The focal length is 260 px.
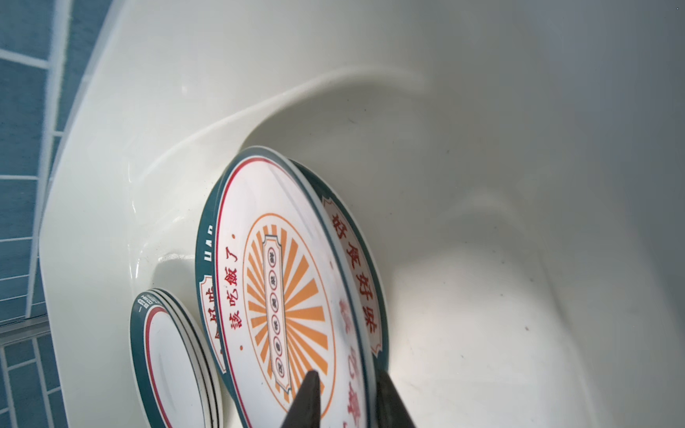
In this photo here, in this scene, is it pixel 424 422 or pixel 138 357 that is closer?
pixel 424 422

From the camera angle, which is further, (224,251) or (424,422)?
(224,251)

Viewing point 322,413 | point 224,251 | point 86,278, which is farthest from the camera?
point 86,278

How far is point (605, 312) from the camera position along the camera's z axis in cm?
9.0

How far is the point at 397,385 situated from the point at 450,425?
0.091 ft

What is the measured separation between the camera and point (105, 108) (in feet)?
0.465

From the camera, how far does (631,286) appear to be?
3.40 inches

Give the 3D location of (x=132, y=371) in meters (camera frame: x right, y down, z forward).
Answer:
(-0.253, 0.177, 0.306)

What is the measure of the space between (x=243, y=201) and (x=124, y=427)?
0.330 metres

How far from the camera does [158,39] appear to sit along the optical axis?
104mm

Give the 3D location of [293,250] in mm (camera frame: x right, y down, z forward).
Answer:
(-25, 18, 137)

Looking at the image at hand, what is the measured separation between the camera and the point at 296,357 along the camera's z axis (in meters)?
0.145

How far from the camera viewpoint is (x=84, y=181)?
0.666 feet

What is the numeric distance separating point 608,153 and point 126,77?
191mm

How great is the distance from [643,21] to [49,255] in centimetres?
44.4

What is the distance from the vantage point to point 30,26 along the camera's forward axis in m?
0.156

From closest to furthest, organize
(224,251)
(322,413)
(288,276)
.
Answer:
(322,413) → (288,276) → (224,251)

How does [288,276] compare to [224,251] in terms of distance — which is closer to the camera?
[288,276]

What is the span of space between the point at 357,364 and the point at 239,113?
0.452 feet

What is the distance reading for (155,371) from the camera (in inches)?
11.26

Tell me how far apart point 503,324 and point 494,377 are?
2.2 cm

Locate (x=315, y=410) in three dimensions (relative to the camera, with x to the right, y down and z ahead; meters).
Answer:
(-0.008, 0.054, 0.074)

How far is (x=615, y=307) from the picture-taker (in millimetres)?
89
